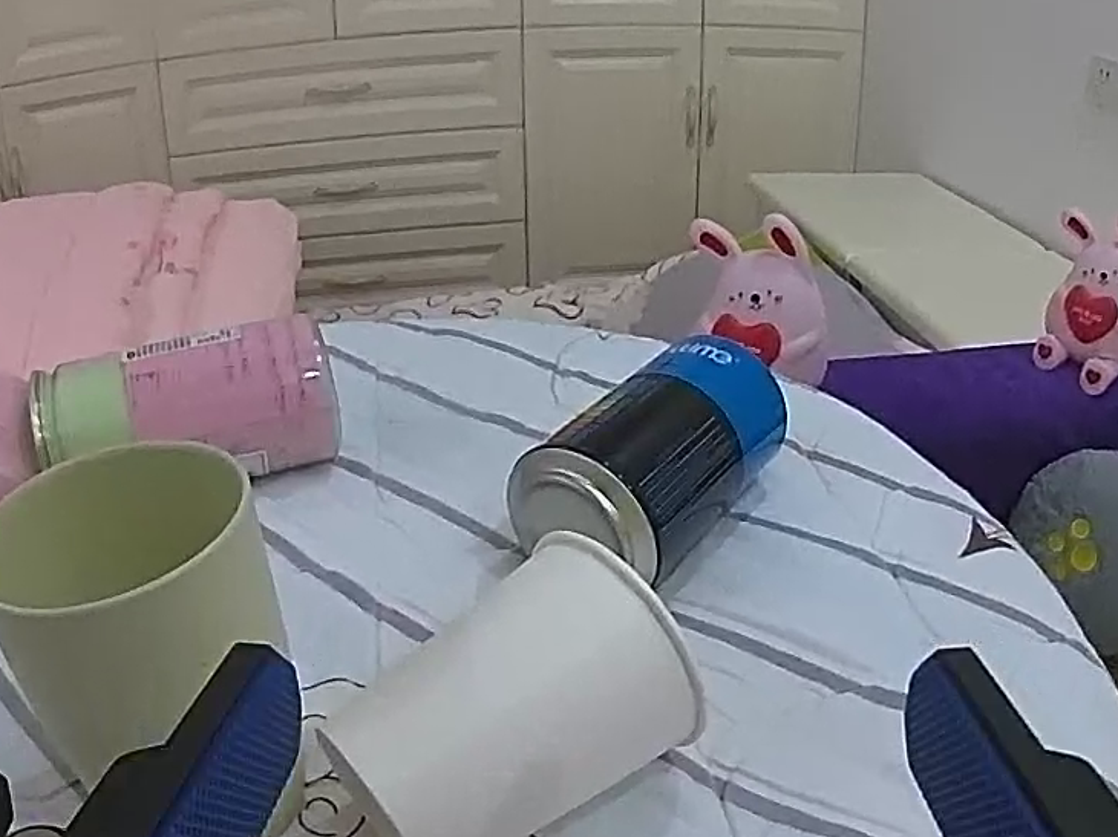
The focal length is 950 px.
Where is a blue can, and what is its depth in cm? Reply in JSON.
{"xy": [670, 447], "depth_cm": 33.4}
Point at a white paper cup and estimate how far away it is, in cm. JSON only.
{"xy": [567, 681], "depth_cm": 23.5}
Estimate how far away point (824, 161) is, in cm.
216.0
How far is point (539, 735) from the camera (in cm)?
22.8
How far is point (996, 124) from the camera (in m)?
1.570
